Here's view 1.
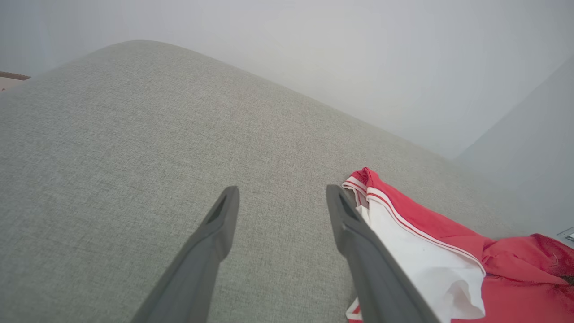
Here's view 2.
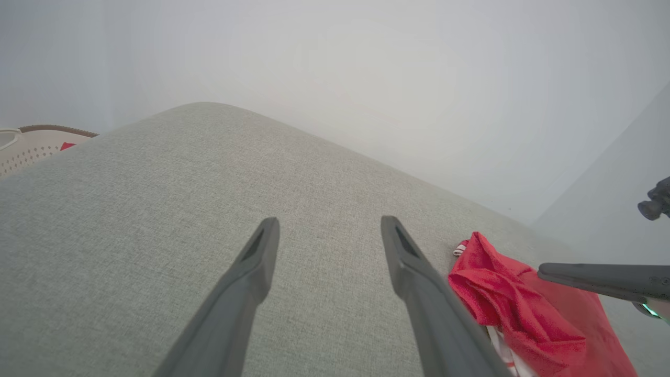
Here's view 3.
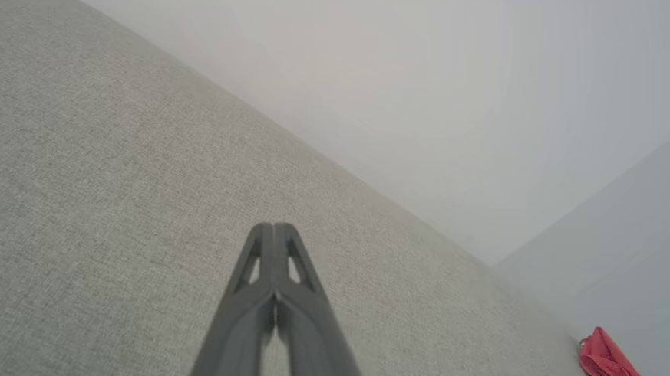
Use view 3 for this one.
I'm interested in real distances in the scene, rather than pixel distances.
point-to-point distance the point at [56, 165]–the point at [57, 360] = 4.4 inches
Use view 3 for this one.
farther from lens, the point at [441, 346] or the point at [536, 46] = The point at [536, 46]
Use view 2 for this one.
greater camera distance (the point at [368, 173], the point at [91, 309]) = The point at [368, 173]
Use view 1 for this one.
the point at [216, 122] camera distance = 10.9 inches
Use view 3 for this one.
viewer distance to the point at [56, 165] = 7.8 inches
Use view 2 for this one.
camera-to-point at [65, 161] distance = 10.4 inches
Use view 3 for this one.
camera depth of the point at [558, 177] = 25.3 inches
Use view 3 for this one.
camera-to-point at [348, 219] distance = 13.5 inches
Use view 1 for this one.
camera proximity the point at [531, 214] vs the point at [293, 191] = The point at [293, 191]
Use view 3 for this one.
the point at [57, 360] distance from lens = 5.7 inches
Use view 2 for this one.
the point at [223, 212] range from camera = 10.4 inches
